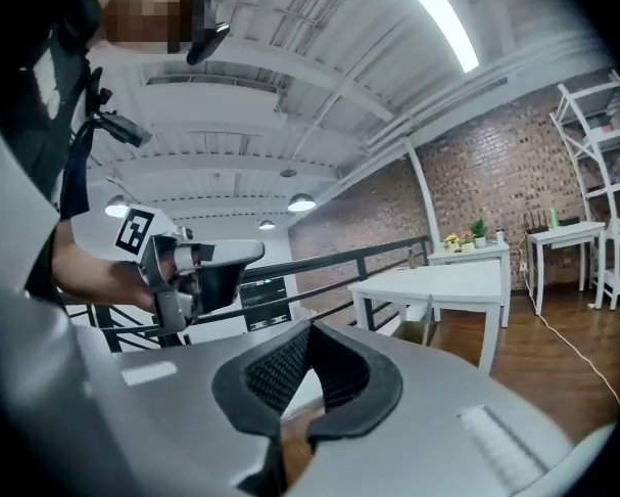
Less than 40 cm between the lens and the surface at column 242, row 251? Answer: yes
Okay, the surface at column 210, row 266 versus the surface at column 204, row 303: which one's closer to the camera? Answer: surface at column 210, row 266
The surface at column 195, row 287: more than 40 cm from the lens or not? Answer: no
Measure how far the surface at column 208, row 254 and the surface at column 204, row 303 are from each other. In centimetres, please. Leave out the unit. Answer: 8.6
So how far away from us is the surface at column 238, row 244 in this picture? In centimetres, please. Leave out the unit. Answer: 16.8
How distant is the surface at column 238, row 244 from the surface at column 195, row 287? In centimetres, please. Leave out the unit. Answer: 8.7
Compare the depth of the surface at column 201, row 308 and the surface at column 208, row 254. Which is farther? Answer: surface at column 201, row 308
